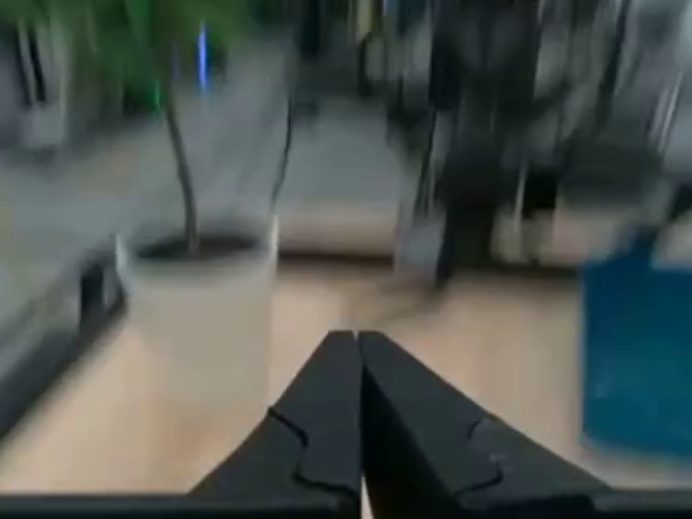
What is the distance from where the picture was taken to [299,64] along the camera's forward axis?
1.202 metres

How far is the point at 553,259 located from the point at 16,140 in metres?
4.605

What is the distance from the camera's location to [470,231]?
0.740 meters

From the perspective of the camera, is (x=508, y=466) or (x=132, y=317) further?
(x=132, y=317)

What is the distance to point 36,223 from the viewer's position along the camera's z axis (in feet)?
10.418

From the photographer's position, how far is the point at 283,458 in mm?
64

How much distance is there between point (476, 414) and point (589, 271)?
653 millimetres

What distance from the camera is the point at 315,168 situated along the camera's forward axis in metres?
3.480

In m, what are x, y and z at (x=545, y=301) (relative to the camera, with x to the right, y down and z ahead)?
(0.208, 0.044, 0.691)

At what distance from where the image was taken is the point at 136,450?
486 mm

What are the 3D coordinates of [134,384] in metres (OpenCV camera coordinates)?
(-0.188, 0.111, 0.558)

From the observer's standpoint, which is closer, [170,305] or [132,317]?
[170,305]

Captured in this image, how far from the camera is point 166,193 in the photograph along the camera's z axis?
3.528 meters

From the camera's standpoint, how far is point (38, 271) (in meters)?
2.691

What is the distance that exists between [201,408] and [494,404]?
24.1 cm

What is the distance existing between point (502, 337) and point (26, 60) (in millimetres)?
4934

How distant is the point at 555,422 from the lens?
0.518 m

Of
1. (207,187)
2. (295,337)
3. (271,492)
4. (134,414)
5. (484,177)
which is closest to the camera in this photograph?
(271,492)

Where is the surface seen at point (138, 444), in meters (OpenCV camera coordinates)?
(-0.162, 0.144, 0.490)

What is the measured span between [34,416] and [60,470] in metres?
0.075

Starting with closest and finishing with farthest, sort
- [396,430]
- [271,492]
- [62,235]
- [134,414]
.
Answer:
1. [271,492]
2. [396,430]
3. [134,414]
4. [62,235]

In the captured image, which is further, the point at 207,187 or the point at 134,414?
the point at 207,187

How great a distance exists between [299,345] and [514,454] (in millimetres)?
559
